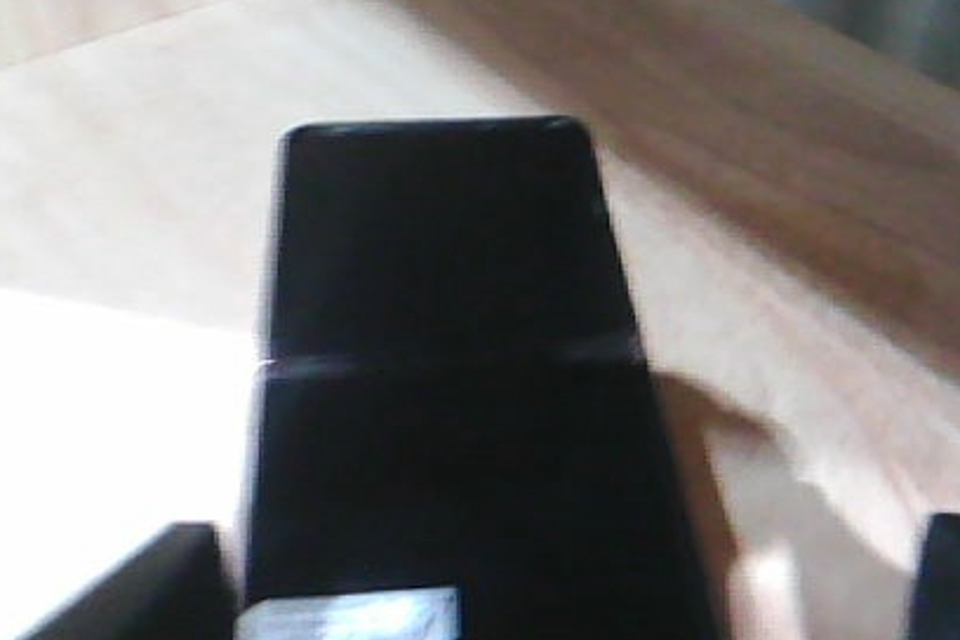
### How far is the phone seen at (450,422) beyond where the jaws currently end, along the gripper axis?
102 millimetres

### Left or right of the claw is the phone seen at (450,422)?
Left

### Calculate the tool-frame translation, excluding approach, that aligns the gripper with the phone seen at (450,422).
Left 23 millimetres, then down 31 millimetres

